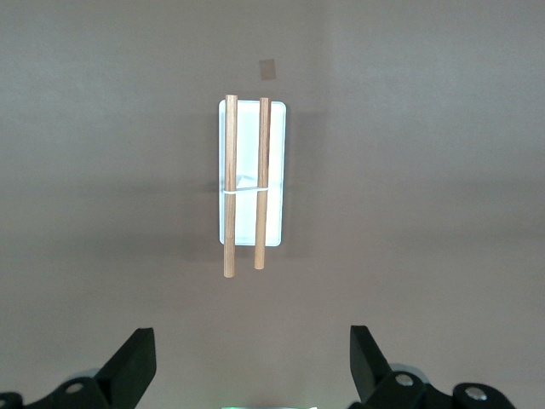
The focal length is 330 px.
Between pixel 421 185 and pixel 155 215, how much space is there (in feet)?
1.504

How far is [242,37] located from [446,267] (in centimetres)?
52.4

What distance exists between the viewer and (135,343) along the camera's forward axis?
133 millimetres

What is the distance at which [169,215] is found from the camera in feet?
1.862

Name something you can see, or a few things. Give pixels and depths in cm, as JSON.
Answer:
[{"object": "rack", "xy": [248, 180], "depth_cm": 52.1}]

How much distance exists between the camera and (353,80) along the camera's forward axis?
517mm

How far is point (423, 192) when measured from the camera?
1.845 ft

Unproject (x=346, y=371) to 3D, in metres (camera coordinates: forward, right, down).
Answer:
(0.648, 0.140, 0.321)

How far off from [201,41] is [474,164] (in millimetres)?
486

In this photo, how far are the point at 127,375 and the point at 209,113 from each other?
461mm

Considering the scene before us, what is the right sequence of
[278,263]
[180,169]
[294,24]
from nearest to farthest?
[294,24] → [180,169] → [278,263]

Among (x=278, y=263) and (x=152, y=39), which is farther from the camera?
(x=278, y=263)

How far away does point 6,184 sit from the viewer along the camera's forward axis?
55.1 centimetres

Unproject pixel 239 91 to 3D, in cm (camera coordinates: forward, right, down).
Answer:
(52.0, -5.6, -18.4)

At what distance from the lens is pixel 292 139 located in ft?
1.766

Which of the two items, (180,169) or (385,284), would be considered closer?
(180,169)

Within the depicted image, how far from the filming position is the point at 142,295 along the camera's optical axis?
60.3cm

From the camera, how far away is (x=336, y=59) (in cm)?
50.9
